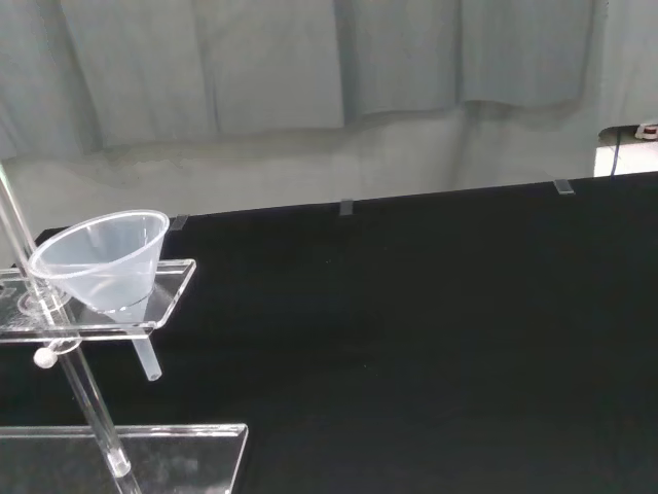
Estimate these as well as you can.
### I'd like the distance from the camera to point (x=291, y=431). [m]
0.548

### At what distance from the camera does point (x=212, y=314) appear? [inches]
28.2

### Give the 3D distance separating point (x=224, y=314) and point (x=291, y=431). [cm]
20.6

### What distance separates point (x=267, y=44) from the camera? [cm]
111.9

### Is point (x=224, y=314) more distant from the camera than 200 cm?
no

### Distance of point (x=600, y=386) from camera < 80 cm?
yes

